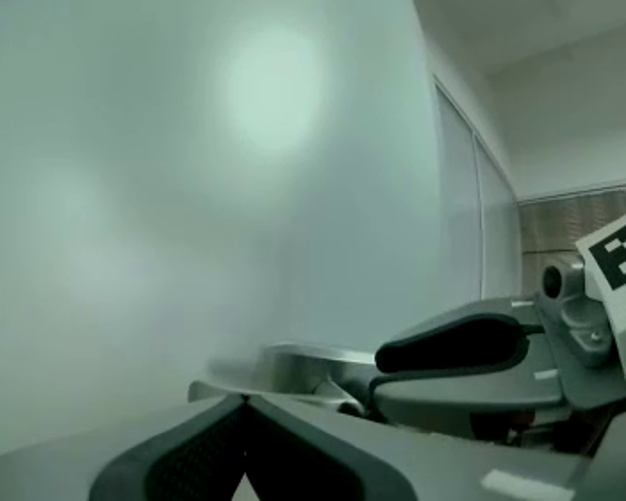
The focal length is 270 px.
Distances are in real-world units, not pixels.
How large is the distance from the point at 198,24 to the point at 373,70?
25.21 inches

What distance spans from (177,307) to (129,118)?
0.367 m

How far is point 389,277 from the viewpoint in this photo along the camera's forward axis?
0.832 metres

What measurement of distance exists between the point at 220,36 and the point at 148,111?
29.8 cm

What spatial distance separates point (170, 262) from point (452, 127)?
155.3cm

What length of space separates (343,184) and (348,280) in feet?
0.826

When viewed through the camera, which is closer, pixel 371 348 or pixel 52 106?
pixel 52 106

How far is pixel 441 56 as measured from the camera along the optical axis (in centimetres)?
143.7

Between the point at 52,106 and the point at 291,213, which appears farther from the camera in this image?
the point at 291,213

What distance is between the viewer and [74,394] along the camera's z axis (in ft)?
0.935

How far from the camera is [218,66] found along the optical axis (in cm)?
52.7

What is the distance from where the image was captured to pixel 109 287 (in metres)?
0.351

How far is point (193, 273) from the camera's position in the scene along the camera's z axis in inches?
17.82

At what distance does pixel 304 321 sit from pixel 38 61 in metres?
0.770

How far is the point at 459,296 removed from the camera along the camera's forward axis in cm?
122.6

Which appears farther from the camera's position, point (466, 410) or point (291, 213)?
point (291, 213)

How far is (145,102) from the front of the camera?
1.364 ft

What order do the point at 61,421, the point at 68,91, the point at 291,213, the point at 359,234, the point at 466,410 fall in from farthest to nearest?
the point at 359,234 → the point at 291,213 → the point at 68,91 → the point at 61,421 → the point at 466,410

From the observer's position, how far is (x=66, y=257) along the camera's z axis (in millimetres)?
309

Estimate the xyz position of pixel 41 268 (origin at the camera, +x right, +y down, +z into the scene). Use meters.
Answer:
(-0.410, 0.020, 0.280)

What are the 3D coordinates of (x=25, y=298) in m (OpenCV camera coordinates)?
(-0.429, 0.067, 0.257)

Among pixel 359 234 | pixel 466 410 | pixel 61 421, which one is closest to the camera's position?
pixel 466 410

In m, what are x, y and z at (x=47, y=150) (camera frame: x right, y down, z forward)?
(-0.422, -0.182, 0.295)
